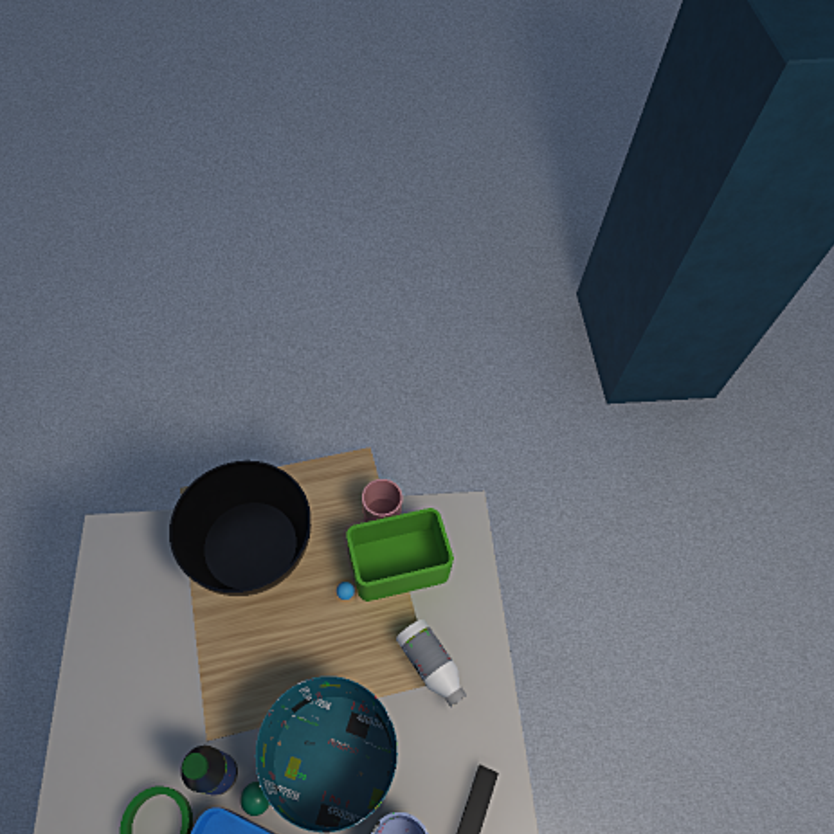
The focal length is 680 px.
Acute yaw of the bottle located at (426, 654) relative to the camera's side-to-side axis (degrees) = 55
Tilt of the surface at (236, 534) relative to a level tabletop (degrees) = 0
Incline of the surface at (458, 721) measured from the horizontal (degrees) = 0
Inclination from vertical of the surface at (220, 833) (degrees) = 90
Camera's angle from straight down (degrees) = 31
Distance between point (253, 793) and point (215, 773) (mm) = 85
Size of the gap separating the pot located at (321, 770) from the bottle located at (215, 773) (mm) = 48
